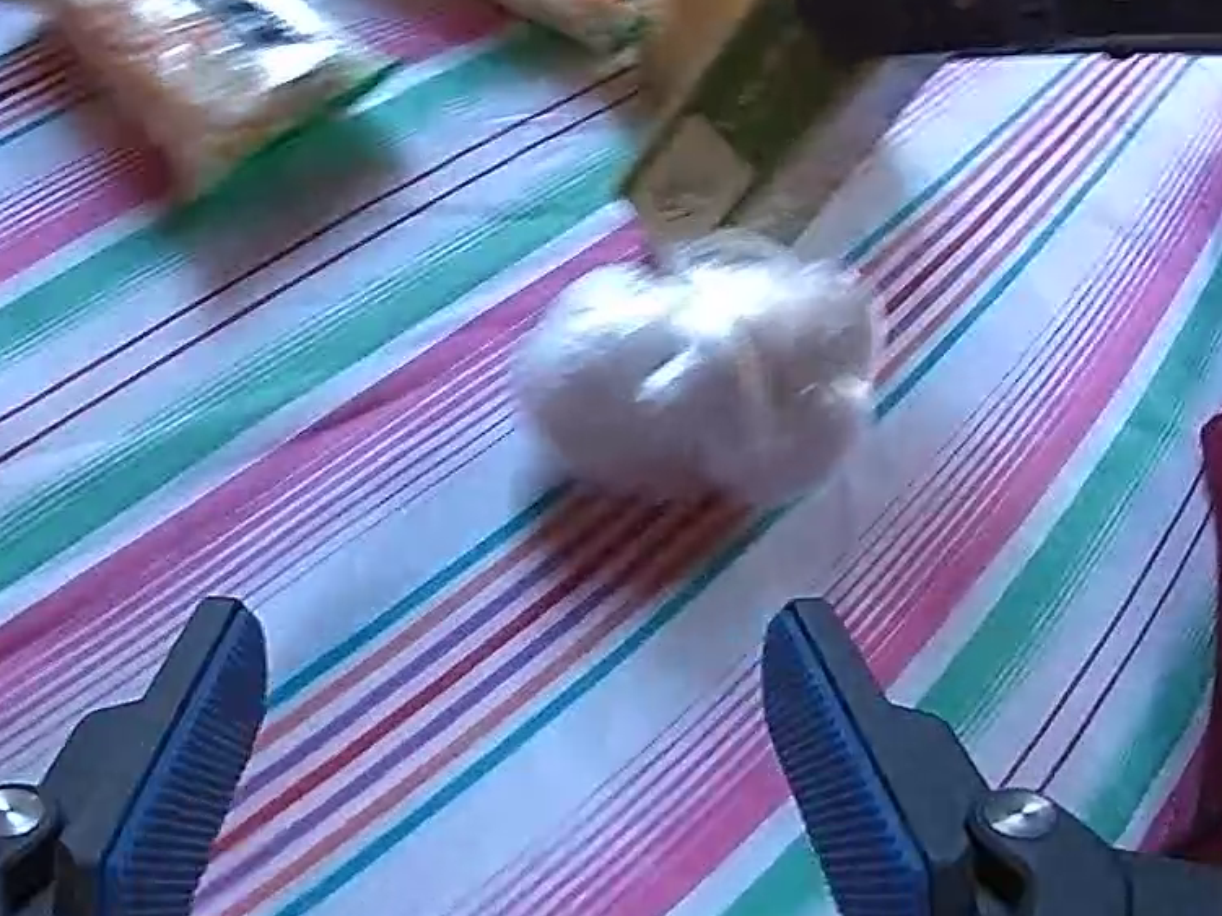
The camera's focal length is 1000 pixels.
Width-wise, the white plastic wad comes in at 47 millimetres.
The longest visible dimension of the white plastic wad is 66 millimetres.
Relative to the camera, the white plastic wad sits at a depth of 167 millimetres.
